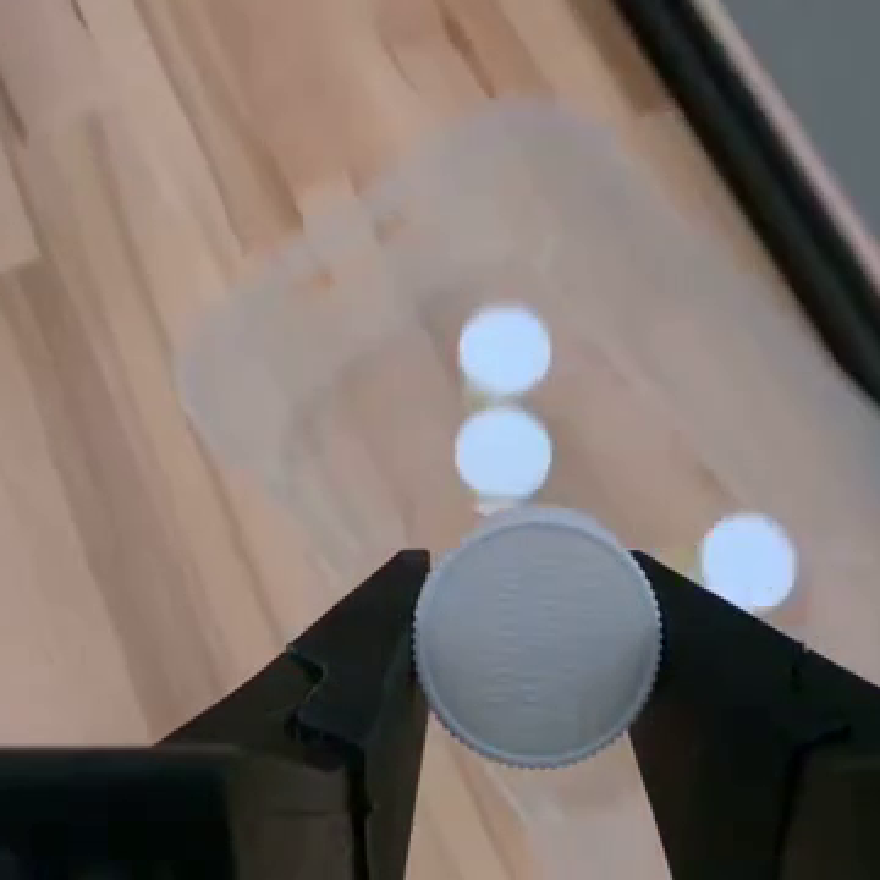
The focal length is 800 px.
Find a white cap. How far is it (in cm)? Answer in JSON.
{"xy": [539, 612], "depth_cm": 8.0}
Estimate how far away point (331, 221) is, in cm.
30.8
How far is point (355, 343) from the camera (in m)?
0.296
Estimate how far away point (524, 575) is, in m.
0.081
